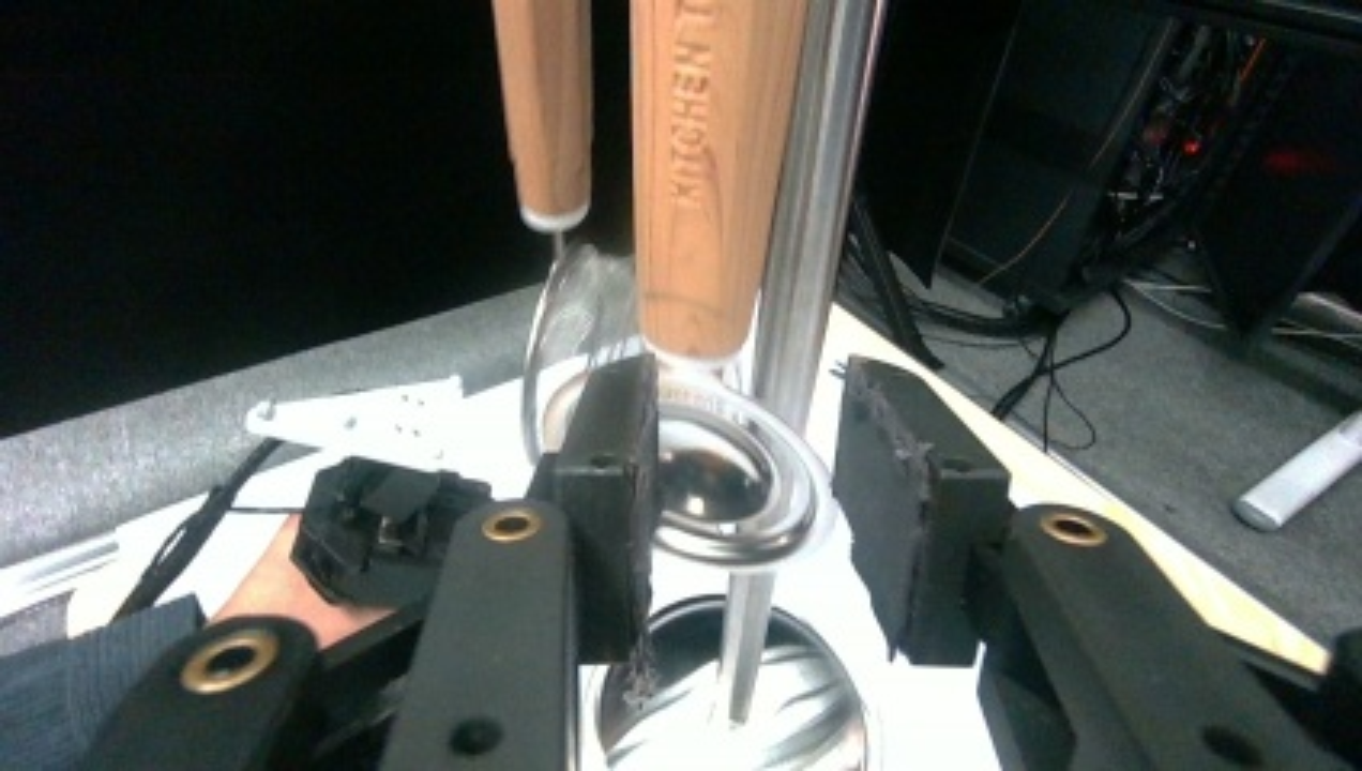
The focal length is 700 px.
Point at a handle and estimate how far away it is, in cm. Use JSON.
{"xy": [560, 184], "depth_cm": 14.1}
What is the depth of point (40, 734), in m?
0.27
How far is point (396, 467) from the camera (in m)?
0.30
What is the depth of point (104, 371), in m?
1.22
